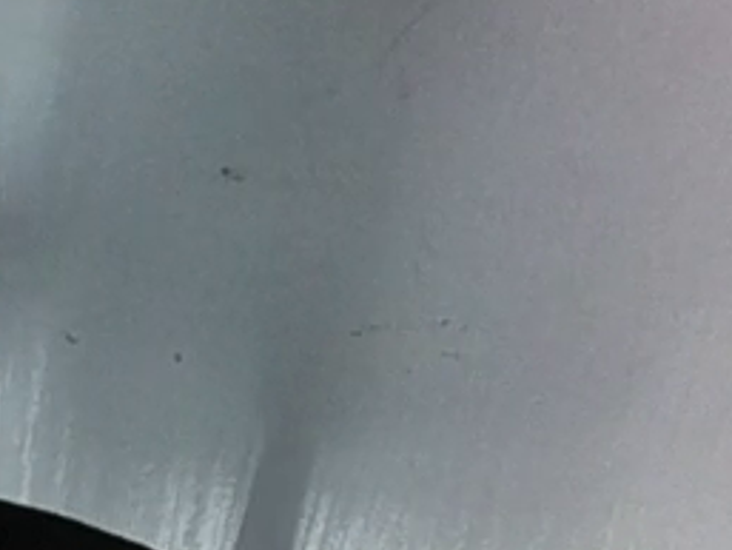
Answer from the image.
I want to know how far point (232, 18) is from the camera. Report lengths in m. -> 0.116 m
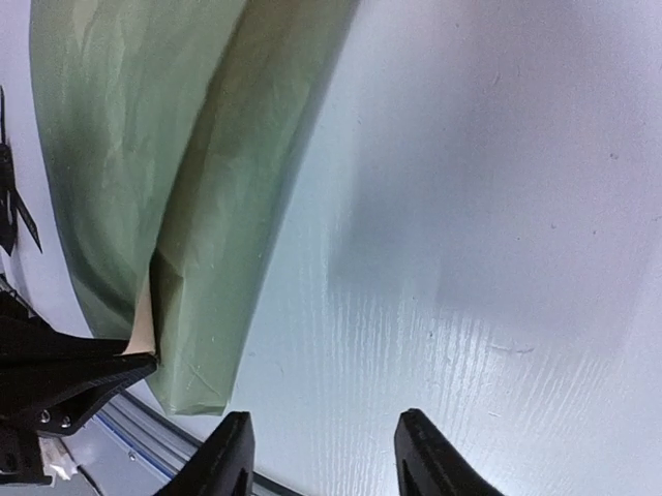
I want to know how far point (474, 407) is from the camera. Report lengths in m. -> 0.127 m
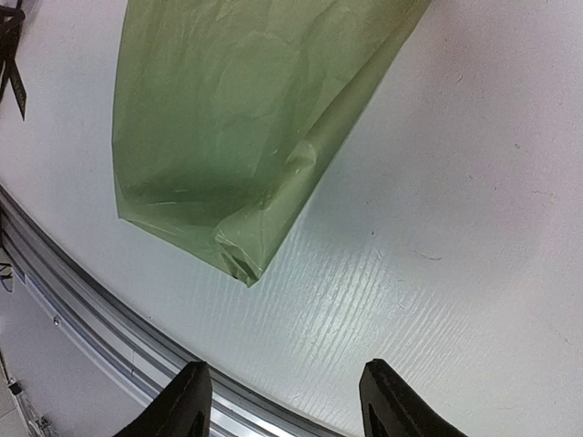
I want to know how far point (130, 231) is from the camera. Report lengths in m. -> 0.226 m
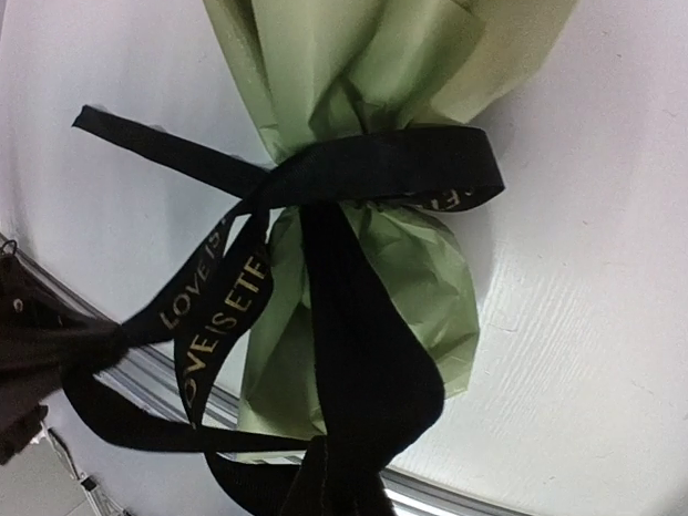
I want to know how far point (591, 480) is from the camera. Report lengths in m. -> 0.205 m
